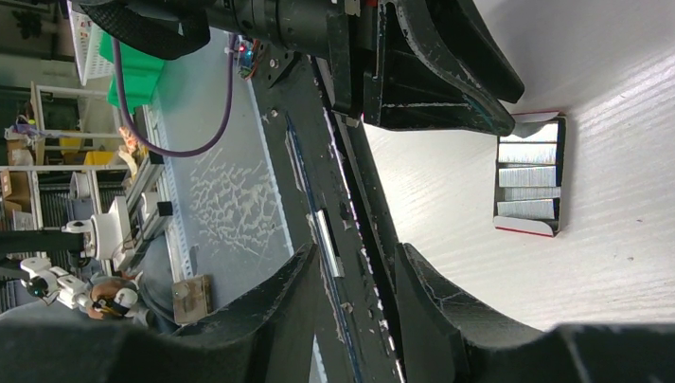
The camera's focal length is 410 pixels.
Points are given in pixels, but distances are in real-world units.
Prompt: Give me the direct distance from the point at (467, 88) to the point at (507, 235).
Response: around 10.8 centimeters

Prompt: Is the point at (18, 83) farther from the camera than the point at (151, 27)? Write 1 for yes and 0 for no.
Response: 1

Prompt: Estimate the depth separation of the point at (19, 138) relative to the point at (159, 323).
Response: around 307.3 centimeters

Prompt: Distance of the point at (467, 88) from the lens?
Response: around 20.7 centimeters

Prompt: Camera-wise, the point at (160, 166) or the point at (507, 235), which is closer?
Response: the point at (507, 235)

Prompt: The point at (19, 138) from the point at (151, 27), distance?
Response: around 488.7 centimeters

